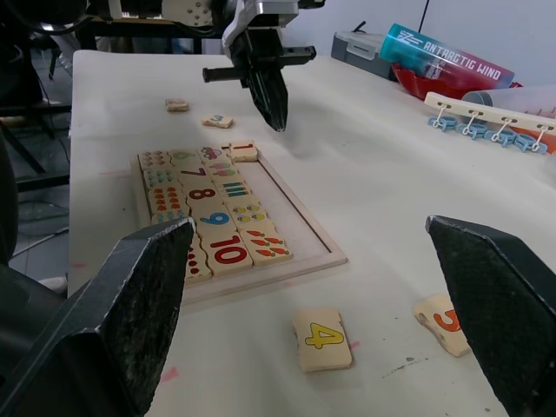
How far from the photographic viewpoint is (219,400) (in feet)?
0.501

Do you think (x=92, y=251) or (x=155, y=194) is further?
(x=155, y=194)

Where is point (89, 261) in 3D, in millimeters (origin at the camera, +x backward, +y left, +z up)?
(-214, 120, -35)

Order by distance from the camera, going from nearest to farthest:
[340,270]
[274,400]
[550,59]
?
[274,400] < [340,270] < [550,59]

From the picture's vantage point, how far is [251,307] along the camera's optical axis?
0.197m

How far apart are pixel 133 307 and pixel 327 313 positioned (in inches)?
5.89

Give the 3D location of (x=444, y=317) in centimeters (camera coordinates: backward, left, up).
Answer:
(-20.1, -10.1, -6.6)

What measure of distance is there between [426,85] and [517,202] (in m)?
0.329

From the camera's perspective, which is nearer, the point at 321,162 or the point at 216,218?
the point at 216,218

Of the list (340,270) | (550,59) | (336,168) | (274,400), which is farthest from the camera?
(550,59)

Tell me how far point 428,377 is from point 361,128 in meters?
0.342

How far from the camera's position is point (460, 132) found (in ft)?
1.544

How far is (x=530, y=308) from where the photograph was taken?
2.45 inches

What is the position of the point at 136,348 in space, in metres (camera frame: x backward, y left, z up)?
(-0.064, 0.027, -0.027)

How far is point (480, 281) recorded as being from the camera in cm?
7.7

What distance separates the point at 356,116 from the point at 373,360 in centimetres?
38.3

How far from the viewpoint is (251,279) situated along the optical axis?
0.702ft

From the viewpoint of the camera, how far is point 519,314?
6.5 cm

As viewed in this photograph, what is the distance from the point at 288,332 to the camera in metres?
0.186

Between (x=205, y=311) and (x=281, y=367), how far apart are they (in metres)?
0.053

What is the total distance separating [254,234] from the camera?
0.807 ft

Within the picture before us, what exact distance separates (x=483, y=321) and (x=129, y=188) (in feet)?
0.913

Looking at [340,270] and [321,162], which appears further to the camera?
[321,162]
